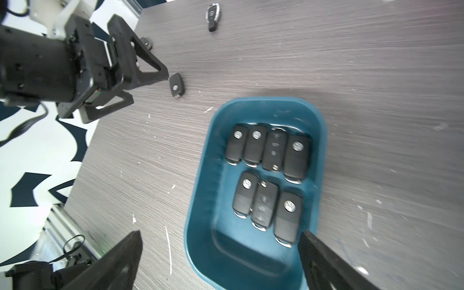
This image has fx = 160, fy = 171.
> I'm wondering whether the key fobs is less wide than 0.02m.
no
> For this photo, is the storage box or the car key closer to the camera?
the storage box
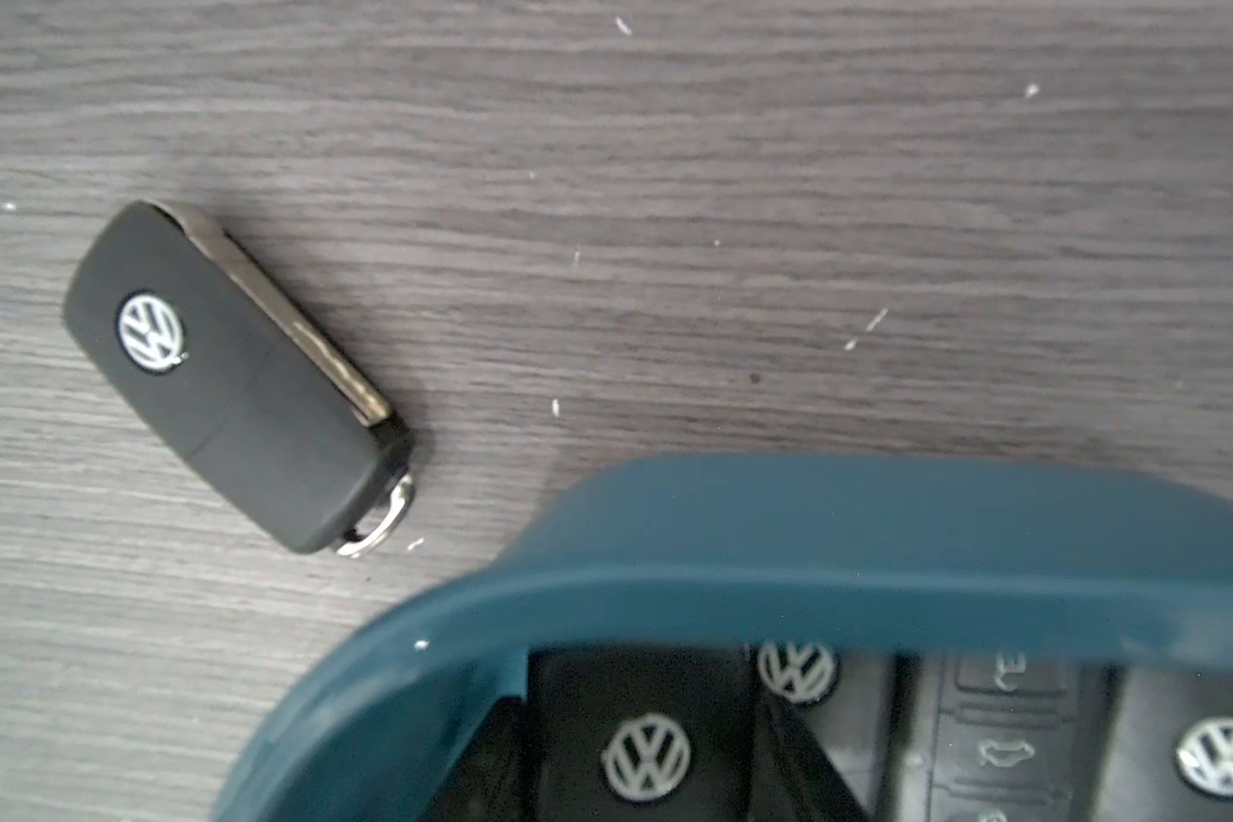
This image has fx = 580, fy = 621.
> I'm wondering whether the loose key is less wide than 0.048m.
yes
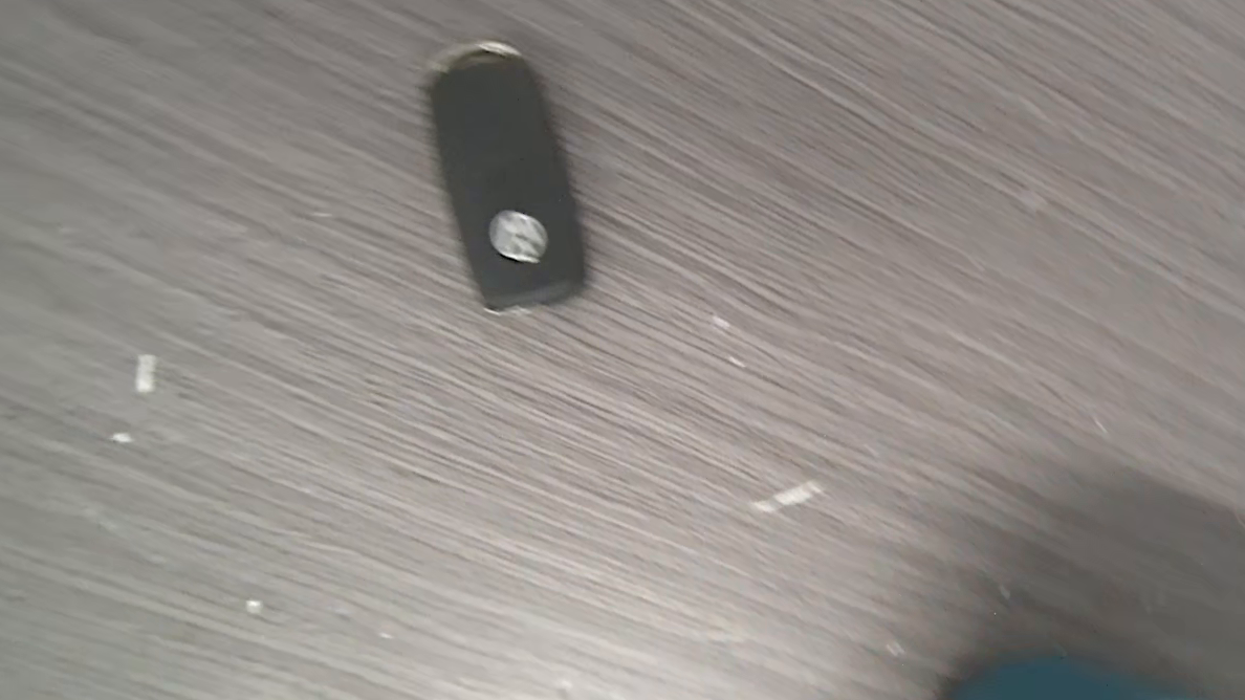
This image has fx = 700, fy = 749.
> I'm wondering whether the car key is less wide than 0.07m.
yes
